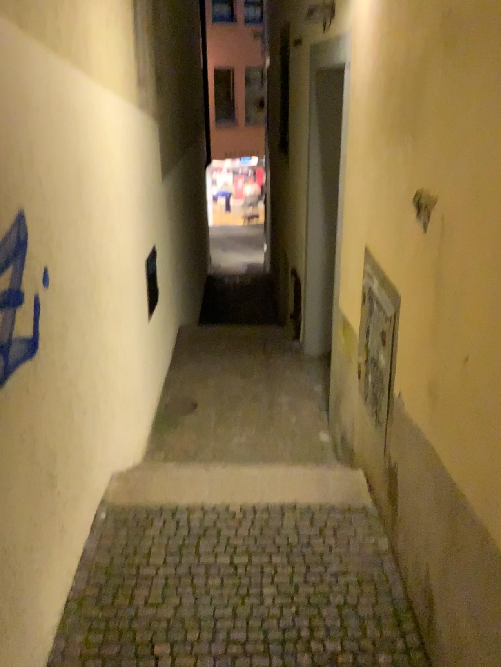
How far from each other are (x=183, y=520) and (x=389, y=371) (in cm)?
120

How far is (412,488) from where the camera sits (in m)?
2.42

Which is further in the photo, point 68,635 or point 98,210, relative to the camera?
point 98,210

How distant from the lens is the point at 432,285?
2117mm

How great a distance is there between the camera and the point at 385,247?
2.83 m

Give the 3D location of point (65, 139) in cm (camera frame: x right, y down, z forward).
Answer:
(-75, -79, 253)

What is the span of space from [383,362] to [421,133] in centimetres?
107

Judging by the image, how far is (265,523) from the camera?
9.72ft

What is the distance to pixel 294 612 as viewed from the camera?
7.83ft

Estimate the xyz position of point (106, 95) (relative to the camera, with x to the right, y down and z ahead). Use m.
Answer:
(-0.78, -1.30, 3.39)

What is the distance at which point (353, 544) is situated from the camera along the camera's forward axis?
275cm

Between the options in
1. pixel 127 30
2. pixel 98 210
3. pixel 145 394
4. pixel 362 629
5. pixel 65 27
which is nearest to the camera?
pixel 362 629

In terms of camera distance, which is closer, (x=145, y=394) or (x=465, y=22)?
(x=465, y=22)

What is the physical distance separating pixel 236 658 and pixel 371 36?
2876 millimetres

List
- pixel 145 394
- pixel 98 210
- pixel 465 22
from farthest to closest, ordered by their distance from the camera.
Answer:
pixel 145 394
pixel 98 210
pixel 465 22

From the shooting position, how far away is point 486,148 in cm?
163

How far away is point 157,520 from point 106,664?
0.85 metres

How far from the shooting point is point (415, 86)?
2296 millimetres

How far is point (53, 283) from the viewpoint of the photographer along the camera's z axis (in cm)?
233

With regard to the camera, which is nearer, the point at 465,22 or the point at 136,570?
the point at 465,22

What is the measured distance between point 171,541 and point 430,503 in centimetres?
122

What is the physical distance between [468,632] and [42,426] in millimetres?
1502

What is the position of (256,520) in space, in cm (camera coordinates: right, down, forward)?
(3, 89, 299)
